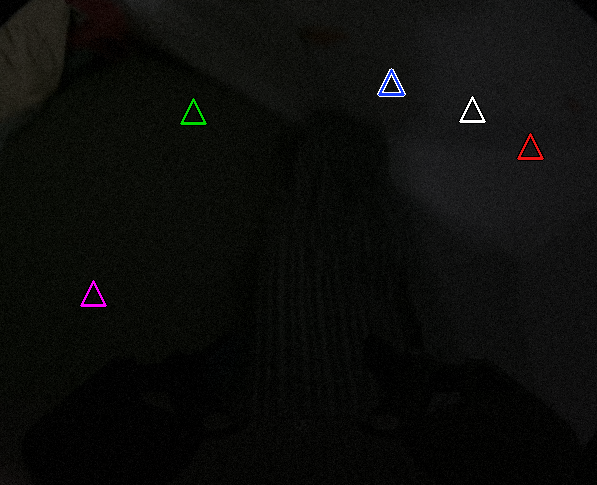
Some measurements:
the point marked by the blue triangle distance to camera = 33.9 centimeters
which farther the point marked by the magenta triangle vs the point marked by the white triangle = The point marked by the white triangle
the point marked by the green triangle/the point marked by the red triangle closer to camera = The point marked by the green triangle
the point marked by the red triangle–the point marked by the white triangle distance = 15.8 centimeters
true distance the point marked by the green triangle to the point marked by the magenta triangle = 23.0 centimeters
